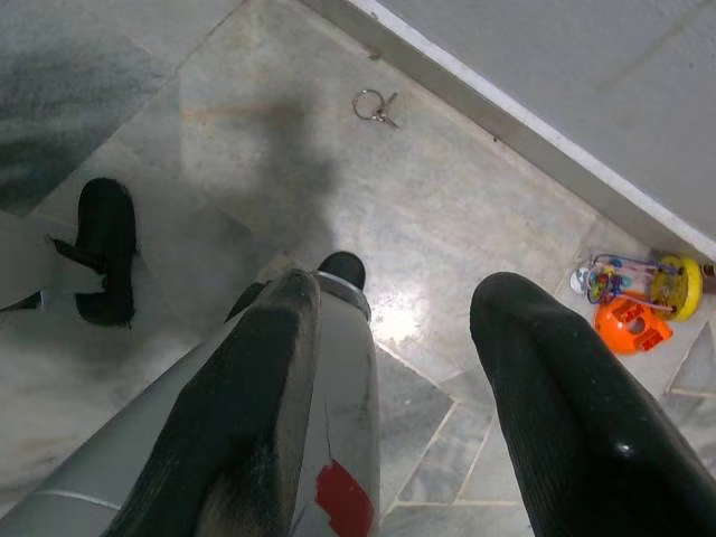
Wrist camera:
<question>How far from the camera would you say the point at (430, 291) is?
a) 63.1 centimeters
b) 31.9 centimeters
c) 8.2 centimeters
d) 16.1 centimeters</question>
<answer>a) 63.1 centimeters</answer>
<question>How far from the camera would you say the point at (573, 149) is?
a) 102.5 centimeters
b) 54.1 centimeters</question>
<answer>b) 54.1 centimeters</answer>
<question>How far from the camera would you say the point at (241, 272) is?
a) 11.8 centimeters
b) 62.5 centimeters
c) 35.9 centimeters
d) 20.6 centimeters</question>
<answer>b) 62.5 centimeters</answer>
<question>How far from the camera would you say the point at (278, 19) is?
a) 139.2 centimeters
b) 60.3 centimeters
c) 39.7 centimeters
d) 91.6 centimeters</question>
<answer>b) 60.3 centimeters</answer>
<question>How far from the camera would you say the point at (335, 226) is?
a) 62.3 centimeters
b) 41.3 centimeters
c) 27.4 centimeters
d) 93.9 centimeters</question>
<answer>a) 62.3 centimeters</answer>
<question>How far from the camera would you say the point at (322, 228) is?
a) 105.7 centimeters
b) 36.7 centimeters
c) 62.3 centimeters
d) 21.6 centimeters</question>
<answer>c) 62.3 centimeters</answer>
